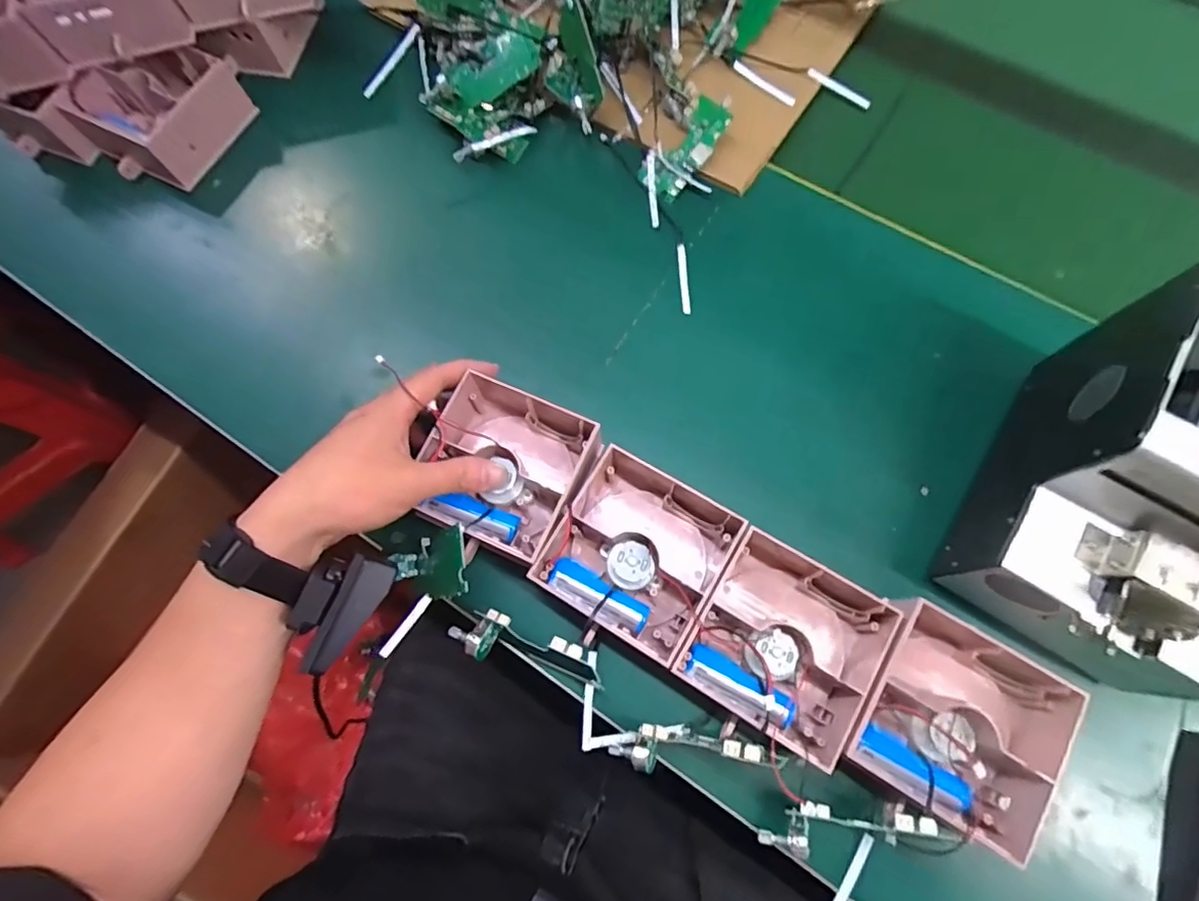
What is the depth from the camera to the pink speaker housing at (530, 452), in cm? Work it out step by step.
Edges: (430, 429), (569, 496)
Actual span parallel to the image plane ≈ 10.6 cm
Span in pixels = √((569 − 430)² + (496 − 429)²) = 154 px
Focal length ≈ 570 px
Depth = focal length × actual span / span in pixels = 570 × 10.6 / 154 = 39.2 cm
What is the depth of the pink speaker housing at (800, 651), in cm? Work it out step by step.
Edges: (708, 597), (870, 690)
Actual span parallel to the image plane ≈ 11.4 cm
Span in pixels = √((870 − 708)² + (690 − 597)²) = 187 px
Depth = focal length × actual span / span in pixels = 570 × 11.4 / 187 = 34.7 cm
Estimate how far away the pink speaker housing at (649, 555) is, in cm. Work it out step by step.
Edges: (678, 481), (591, 632)
Actual span parallel to the image plane ≈ 11.2 cm
Span in pixels = √((678 − 591)² + (632 − 481)²) = 174 px
Depth = focal length × actual span / span in pixels = 570 × 11.2 / 174 = 36.7 cm
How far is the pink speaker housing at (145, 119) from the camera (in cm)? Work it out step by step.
Edges: (81, 73), (195, 187)
Actual span parallel to the image plane ≈ 14.1 cm
Span in pixels = √((195 − 81)² + (187 − 73)²) = 161 px
Depth = focal length × actual span / span in pixels = 570 × 14.1 / 161 = 49.9 cm
